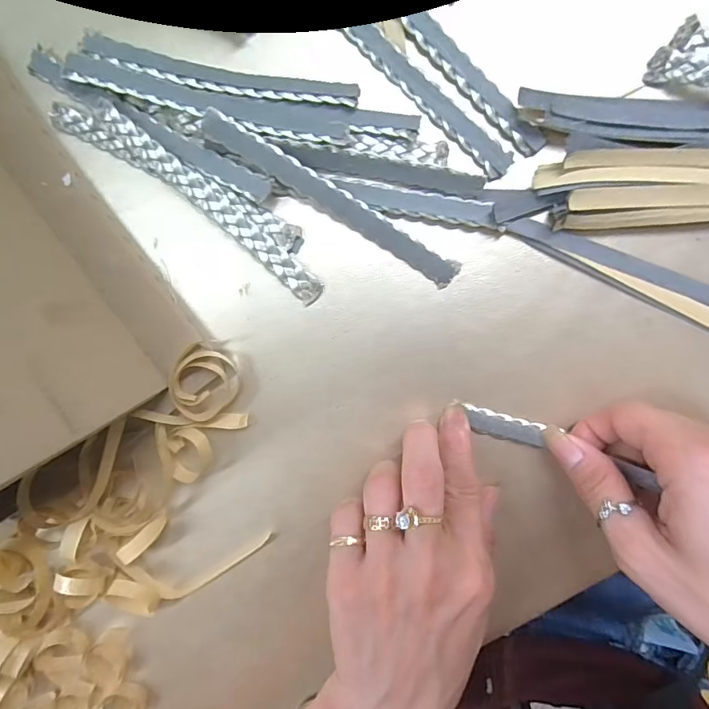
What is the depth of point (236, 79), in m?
0.22
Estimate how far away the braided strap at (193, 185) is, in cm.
22.6
